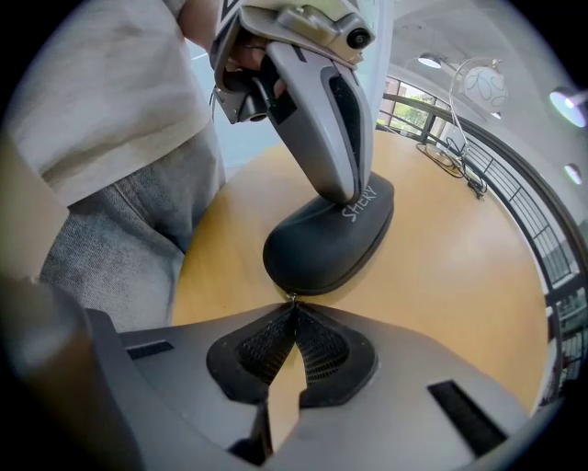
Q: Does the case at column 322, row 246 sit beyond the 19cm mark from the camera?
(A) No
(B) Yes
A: (A)
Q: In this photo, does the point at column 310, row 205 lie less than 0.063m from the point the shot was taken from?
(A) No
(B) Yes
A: (A)
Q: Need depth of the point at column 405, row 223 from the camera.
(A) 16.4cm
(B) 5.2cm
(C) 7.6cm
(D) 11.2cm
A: (A)
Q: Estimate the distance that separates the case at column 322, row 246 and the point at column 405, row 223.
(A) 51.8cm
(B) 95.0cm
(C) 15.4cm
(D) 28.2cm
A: (C)
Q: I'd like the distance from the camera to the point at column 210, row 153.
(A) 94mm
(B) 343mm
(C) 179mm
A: (C)
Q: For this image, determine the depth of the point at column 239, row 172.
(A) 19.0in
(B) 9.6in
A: (B)
